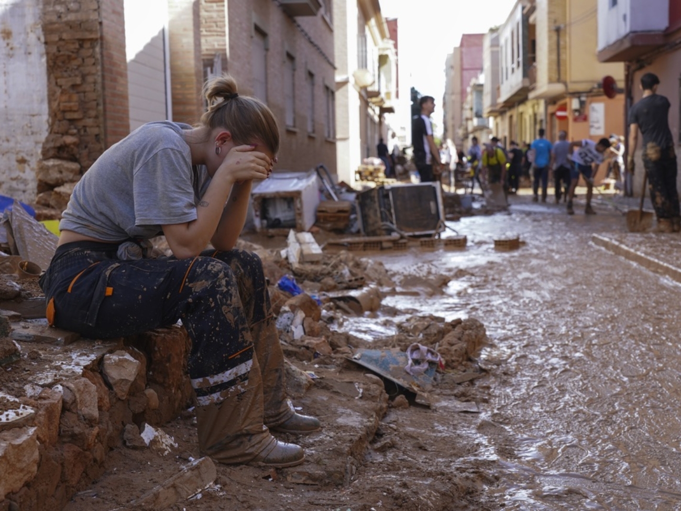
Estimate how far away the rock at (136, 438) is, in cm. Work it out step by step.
Endpoints: (127, 424), (139, 449)
Actual span ≈ 9.9 cm
Span in the image = √((139 - 127)² + (449 - 424)²) = 28 px
Focal length ≈ 780 px
Depth = focal length · actual span / span in the image = 780 · 9.9 / 28 = 275.8 cm
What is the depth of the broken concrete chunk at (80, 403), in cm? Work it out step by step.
Endpoints: (86, 377), (86, 420)
Actual span ≈ 13.7 cm
Span in the image = 420 - 377 = 43 px
Depth = focal length · actual span / span in the image = 780 · 13.7 / 43 = 248.5 cm
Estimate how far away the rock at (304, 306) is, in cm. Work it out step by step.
Endpoints: (292, 297), (318, 322)
Actual span ≈ 24.1 cm
Span in the image = √((318 - 292)² + (322 - 297)²) = 36 px
Depth = focal length · actual span / span in the image = 780 · 24.1 / 36 = 522.2 cm
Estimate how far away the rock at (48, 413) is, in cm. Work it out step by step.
Endpoints: (53, 389), (45, 445)
Actual span ≈ 16.7 cm
Span in the image = √((53 - 45)² + (445 - 389)²) = 57 px
Depth = focal length · actual span / span in the image = 780 · 16.7 / 57 = 228.5 cm
